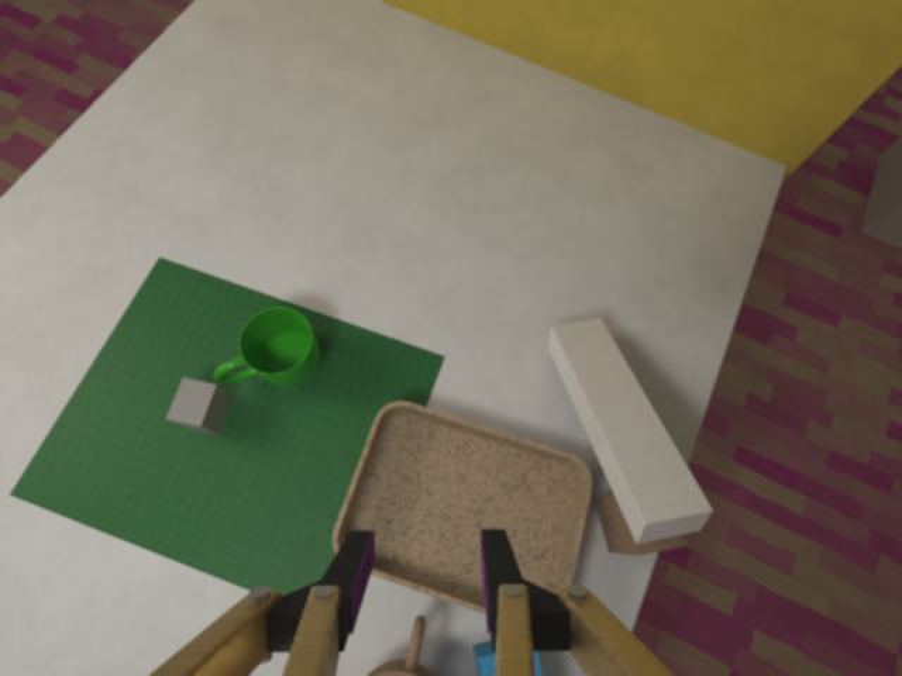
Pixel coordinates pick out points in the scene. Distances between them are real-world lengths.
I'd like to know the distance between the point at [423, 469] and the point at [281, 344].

21.2 cm

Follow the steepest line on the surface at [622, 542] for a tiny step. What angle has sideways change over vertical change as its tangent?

0°

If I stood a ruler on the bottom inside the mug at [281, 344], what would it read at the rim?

5.9 cm

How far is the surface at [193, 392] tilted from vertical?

90°

